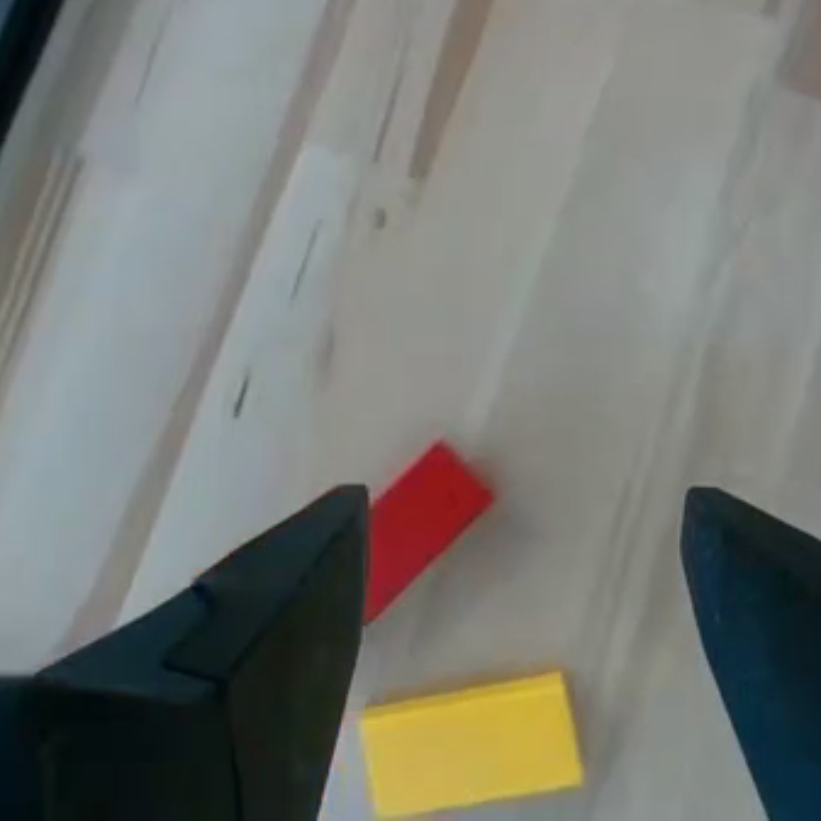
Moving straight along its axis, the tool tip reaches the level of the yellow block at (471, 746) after 3.1 in.
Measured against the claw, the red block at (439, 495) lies left.
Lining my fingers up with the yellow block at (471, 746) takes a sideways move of 0.4 in left.
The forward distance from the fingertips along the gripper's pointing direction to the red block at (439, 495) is 4.4 in.
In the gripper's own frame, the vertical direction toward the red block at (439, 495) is down.
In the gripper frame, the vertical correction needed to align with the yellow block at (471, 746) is 4.6 in down.
